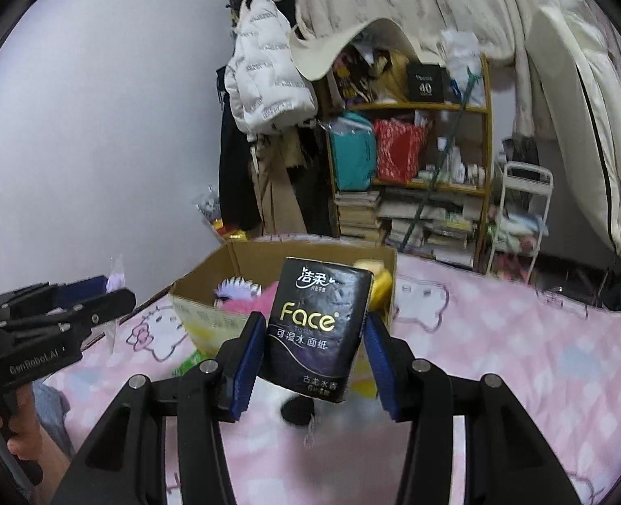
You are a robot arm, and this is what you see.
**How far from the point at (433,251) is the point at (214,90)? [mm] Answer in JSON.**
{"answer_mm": 1384}

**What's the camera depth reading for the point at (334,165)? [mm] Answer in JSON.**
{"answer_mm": 1047}

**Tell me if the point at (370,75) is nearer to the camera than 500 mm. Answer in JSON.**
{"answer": false}

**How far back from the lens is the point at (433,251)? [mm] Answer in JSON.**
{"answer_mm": 1032}

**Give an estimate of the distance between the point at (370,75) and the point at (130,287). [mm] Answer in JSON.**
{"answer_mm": 1429}

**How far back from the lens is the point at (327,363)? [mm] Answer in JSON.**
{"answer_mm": 103}

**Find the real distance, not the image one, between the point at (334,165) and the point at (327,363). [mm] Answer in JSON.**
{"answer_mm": 1040}

